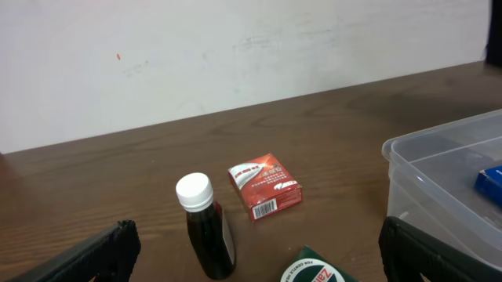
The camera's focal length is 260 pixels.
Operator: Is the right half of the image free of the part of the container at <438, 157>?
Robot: No
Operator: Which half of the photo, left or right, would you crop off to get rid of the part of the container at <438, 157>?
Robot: Right
